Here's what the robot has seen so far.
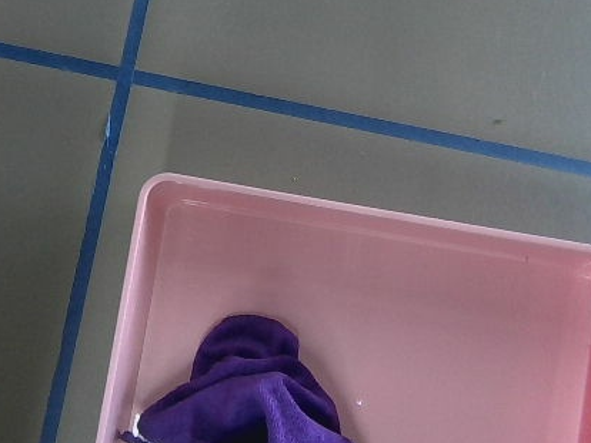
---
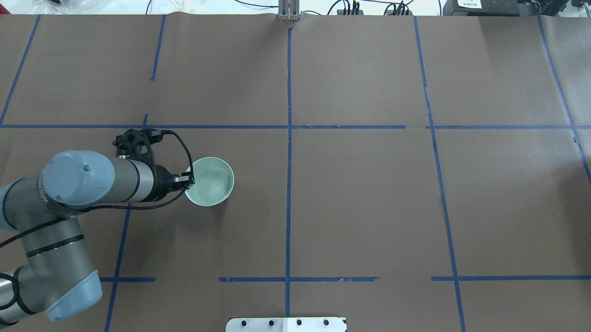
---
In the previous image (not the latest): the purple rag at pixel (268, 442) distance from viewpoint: 354 millimeters
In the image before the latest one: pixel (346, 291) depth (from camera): 451 millimeters
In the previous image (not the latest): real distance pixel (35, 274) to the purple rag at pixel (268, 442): 191 millimeters
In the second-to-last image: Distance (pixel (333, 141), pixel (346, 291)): 102 millimeters
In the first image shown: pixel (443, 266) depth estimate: 461 millimeters
